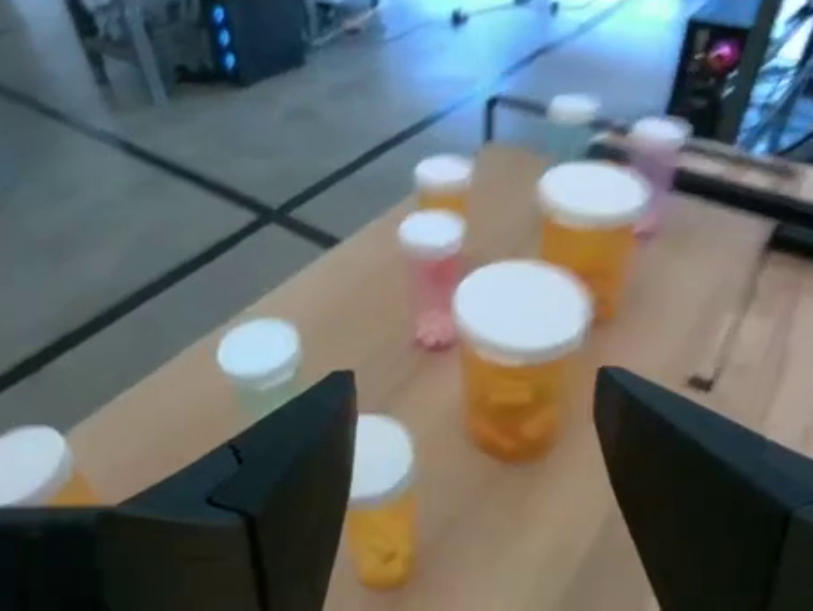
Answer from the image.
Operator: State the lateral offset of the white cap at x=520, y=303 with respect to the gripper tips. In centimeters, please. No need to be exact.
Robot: right: 2 centimeters
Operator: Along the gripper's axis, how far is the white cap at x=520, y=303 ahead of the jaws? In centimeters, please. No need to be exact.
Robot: 9 centimeters
